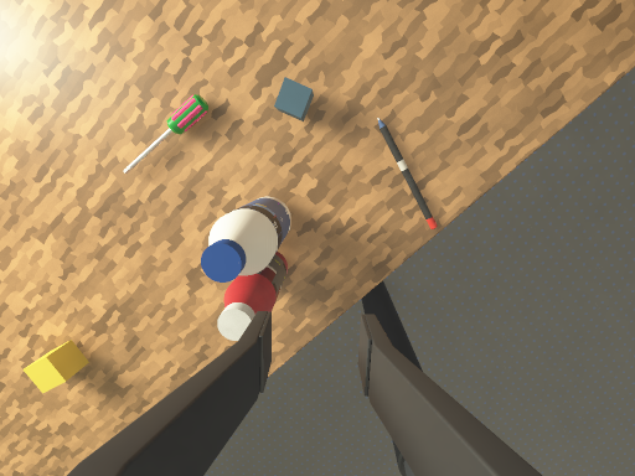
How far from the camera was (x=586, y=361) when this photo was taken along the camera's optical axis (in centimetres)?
116.3

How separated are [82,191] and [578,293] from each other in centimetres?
142.8

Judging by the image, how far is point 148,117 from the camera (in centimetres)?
37.7

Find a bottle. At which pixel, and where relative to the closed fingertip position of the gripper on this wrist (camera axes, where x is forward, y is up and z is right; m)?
[246,238], offset (0.126, 0.039, -0.056)

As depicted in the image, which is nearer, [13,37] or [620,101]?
[13,37]

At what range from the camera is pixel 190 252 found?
0.41 metres

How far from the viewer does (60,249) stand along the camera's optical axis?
0.42m

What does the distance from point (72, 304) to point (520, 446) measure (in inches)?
63.22

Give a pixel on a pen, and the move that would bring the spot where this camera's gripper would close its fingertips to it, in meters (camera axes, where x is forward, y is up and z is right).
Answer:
[407,174], offset (0.246, 0.115, 0.107)

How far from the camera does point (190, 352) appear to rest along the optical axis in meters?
0.45

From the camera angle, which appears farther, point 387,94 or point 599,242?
point 599,242

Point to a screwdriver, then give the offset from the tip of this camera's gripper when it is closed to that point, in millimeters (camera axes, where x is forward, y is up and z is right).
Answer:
(177, 123), offset (232, 170, -158)

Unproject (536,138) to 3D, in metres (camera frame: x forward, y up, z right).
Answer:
(0.364, 0.116, 0.254)

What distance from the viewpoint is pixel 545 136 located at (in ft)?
1.19

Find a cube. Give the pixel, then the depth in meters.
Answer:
(294, 99), 0.336 meters

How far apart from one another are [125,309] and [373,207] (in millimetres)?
368

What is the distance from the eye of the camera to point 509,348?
3.822 feet

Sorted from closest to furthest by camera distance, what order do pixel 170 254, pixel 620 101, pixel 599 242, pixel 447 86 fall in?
1. pixel 447 86
2. pixel 170 254
3. pixel 620 101
4. pixel 599 242

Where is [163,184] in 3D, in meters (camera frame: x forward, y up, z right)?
(0.396, 0.068, -0.194)

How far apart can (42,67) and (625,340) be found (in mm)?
1727

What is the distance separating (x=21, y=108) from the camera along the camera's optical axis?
1.251ft
